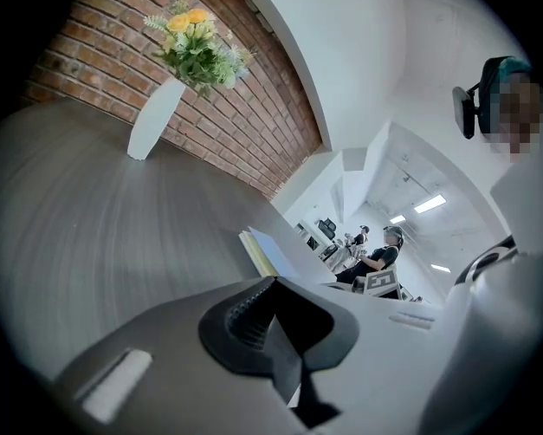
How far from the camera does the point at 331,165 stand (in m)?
1.011

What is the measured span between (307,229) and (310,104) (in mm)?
1294

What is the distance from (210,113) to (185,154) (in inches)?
8.40

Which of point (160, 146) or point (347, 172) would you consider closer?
point (160, 146)

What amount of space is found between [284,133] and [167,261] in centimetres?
88.1

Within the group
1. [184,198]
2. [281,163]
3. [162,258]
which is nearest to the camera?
[162,258]

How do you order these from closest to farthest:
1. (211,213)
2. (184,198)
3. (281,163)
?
1. (184,198)
2. (211,213)
3. (281,163)

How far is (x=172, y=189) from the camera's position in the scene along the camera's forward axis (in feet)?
0.869

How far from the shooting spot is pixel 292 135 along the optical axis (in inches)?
31.41

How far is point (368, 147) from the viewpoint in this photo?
2.741 ft

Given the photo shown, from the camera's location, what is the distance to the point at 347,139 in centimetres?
90.9

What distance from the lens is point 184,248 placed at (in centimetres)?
18.5

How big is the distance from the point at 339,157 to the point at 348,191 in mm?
1258

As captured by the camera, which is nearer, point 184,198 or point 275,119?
point 184,198

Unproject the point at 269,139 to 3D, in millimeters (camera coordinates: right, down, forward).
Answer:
(-12, -477, 726)

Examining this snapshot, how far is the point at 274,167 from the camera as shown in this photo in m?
0.926

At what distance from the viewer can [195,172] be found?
417mm

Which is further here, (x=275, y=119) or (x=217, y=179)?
(x=275, y=119)

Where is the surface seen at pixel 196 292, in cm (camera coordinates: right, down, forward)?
(-9.9, 9.9, 14.6)

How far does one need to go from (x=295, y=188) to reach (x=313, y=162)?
0.275 meters

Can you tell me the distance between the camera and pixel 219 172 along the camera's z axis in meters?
0.637

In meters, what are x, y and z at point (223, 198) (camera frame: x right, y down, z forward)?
(-0.167, -0.068, 0.442)

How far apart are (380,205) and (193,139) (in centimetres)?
538.7
